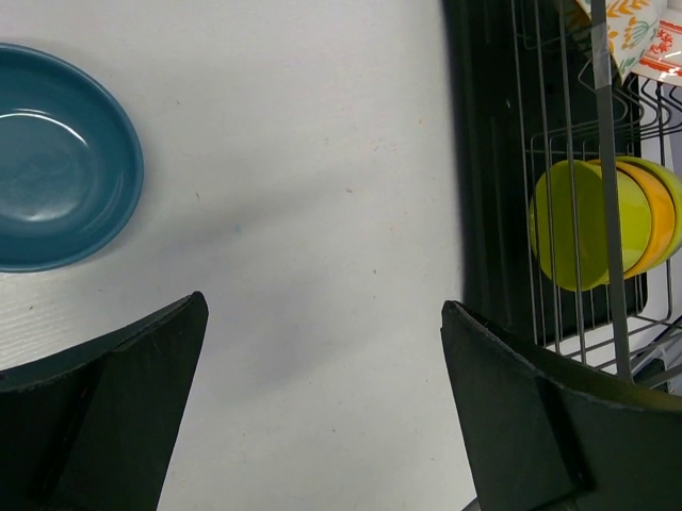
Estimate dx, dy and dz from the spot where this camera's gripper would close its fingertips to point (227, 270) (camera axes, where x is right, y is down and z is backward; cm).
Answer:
(-7.7, -0.8, -16.0)

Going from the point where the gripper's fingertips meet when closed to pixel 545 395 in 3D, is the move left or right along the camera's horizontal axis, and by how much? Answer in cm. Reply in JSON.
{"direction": "right", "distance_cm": 4.3}

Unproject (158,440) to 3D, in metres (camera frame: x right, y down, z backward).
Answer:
(-0.049, 0.050, -0.113)

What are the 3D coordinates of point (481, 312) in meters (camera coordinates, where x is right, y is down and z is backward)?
(0.136, 0.052, -0.401)

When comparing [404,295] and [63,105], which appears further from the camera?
[404,295]

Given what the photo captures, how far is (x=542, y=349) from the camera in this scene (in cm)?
9.7

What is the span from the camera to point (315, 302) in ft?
1.140

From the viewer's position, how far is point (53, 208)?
250 millimetres

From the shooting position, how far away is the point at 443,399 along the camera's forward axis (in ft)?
1.385

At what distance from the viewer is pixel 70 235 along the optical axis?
24.6cm

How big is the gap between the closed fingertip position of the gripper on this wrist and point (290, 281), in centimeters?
18.9

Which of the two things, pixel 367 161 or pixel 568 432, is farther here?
pixel 367 161

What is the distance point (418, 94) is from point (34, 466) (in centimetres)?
40.1

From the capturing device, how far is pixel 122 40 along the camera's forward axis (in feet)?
0.890

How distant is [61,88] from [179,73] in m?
0.079

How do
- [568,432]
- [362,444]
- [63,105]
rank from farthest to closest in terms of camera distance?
[362,444] → [63,105] → [568,432]

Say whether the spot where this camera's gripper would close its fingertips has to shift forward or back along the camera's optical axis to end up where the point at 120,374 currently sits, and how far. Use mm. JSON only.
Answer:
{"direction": "back", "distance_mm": 56}

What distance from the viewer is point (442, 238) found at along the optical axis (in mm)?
416

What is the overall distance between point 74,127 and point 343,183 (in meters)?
0.197

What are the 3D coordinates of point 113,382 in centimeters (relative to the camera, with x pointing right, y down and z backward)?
(-4.9, 2.7, -9.0)

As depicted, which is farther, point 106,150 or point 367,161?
point 367,161

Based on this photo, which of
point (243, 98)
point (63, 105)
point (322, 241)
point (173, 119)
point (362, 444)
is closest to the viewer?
point (63, 105)

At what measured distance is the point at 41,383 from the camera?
7.2 cm

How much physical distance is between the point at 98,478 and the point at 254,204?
0.250m

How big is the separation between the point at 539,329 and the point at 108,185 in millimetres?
415

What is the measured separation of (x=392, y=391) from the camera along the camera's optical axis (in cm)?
39.0

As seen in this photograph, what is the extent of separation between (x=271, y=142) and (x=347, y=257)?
114mm
